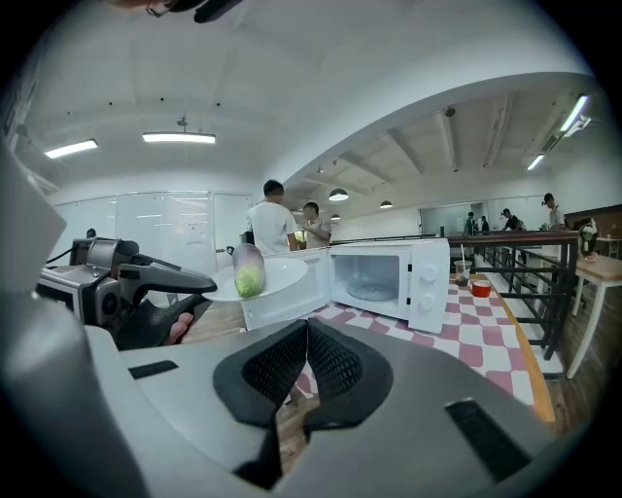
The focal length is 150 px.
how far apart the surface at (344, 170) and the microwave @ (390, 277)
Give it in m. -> ~4.67 m
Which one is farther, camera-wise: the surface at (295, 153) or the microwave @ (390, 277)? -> the surface at (295, 153)
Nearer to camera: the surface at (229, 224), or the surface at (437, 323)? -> the surface at (437, 323)
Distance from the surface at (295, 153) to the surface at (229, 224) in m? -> ~2.26 m
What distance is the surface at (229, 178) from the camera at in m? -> ~3.24 m
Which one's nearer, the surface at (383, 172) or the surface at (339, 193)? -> the surface at (339, 193)
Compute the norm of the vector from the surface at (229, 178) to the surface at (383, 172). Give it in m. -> ~5.07 m
